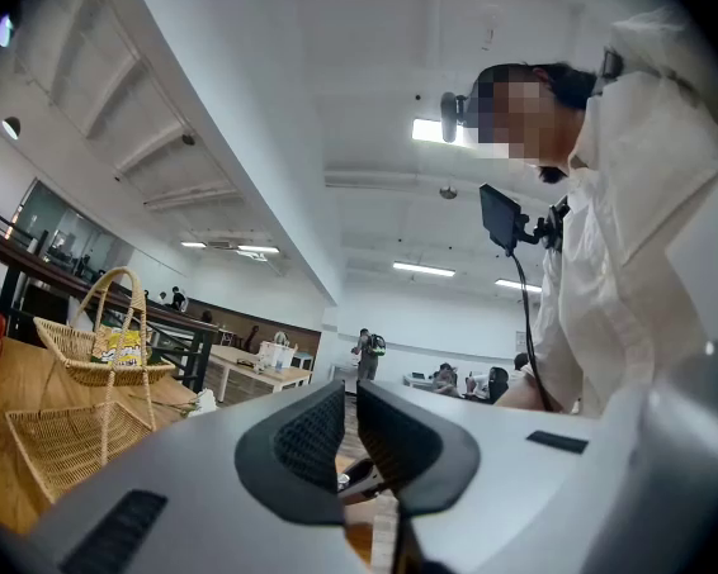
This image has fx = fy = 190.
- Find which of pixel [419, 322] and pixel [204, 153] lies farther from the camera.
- Pixel [419, 322] is farther.
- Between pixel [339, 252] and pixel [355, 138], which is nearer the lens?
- Going with pixel [355, 138].
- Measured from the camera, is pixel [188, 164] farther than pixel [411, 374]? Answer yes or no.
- no
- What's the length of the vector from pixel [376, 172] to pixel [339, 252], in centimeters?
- About 205 centimeters apart.
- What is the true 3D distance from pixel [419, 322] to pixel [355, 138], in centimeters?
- Estimated: 404 centimeters.
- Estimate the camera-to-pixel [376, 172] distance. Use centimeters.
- I'd say 260 centimeters.
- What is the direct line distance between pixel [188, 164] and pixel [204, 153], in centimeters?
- Estimated: 64 centimeters.
